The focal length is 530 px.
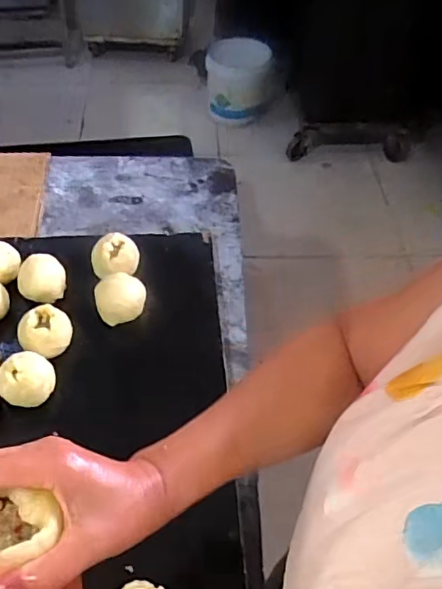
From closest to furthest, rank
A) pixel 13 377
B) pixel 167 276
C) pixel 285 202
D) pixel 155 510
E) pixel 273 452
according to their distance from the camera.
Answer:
1. pixel 155 510
2. pixel 273 452
3. pixel 13 377
4. pixel 167 276
5. pixel 285 202

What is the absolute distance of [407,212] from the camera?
86.18 inches

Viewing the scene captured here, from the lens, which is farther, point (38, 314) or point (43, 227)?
point (43, 227)

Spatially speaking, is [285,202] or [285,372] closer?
[285,372]

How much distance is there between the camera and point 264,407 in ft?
1.299

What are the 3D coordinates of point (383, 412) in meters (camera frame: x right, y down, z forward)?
(0.080, 0.063, 0.289)

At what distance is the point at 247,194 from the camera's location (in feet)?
7.163

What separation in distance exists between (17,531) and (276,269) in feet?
5.526

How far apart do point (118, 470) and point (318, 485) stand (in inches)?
4.84

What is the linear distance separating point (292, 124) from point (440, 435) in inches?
98.56

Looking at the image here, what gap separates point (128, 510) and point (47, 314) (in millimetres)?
479

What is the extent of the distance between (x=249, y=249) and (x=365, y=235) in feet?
1.419

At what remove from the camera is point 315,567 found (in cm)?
29.6

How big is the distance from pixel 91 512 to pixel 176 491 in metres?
0.068

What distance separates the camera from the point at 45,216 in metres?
0.972

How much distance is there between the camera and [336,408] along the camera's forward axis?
1.331 ft

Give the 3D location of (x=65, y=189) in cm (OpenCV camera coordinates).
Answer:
(-31.1, -20.5, 103.1)

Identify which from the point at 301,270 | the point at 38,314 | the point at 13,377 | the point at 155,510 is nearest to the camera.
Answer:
the point at 155,510

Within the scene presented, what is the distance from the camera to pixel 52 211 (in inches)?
38.58

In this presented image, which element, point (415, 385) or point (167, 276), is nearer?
point (415, 385)

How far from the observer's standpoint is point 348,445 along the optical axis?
1.021 feet

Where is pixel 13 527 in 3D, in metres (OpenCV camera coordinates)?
(-0.118, 0.134, 0.276)

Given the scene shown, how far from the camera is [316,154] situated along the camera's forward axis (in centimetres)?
229.2
